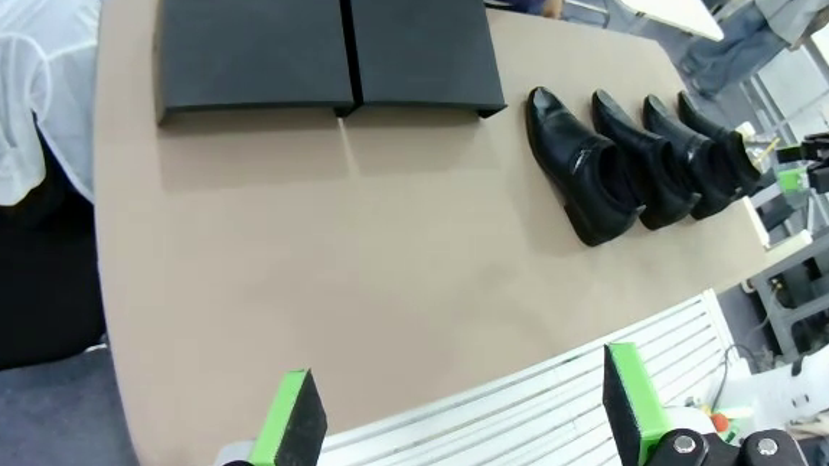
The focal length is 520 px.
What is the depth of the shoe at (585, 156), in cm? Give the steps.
Physical size: about 10.6 cm
Opposite edges: (549, 177), (612, 142)
Size in the image = sqrt((612 - 549)^2 + (177 - 142)^2) = 72 px
Distance from the camera = focal length * physical size / size in the image = 520 * 10.6 / 72 = 76.6 cm
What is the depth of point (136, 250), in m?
0.454
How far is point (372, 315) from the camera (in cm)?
55.4
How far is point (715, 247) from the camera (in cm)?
94.0
